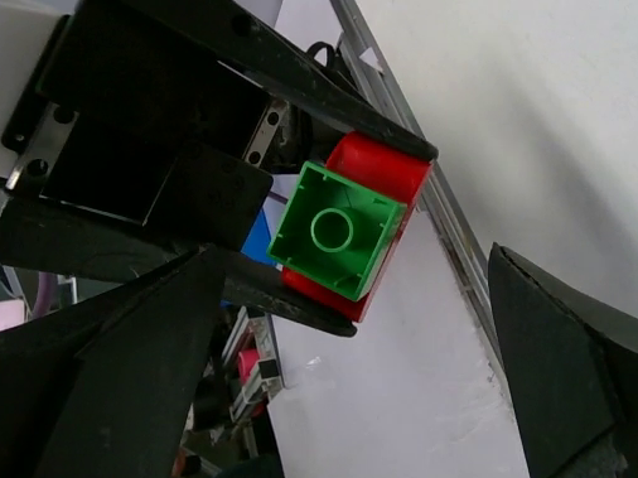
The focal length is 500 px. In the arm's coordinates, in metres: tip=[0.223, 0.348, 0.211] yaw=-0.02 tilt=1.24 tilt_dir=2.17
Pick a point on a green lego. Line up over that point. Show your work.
Green lego: at (339, 226)
Where the gripper would land: (357, 253)
Offset right in the image ≈ -0.007 m
Offset up in the image ≈ 0.008 m
Image right, in the arm's axes = (cos(yaw), sin(yaw)) = (cos(-0.02), sin(-0.02)) = (1.000, -0.020)
Image up, in the arm's axes = (-sin(yaw), cos(yaw)) = (0.020, 1.000)
Move = offset right × image right + offset up × image up = -0.007 × (1.000, -0.020) + 0.008 × (0.020, 1.000) = (-0.007, 0.008) m
Goal = tip + move = (0.223, 0.348) + (-0.007, 0.008) = (0.216, 0.356) m
Length of the move = √((-0.007)² + 0.008²) = 0.011 m
Lined up before the move (within 0.02 m)? 0.011 < 0.02, so yes
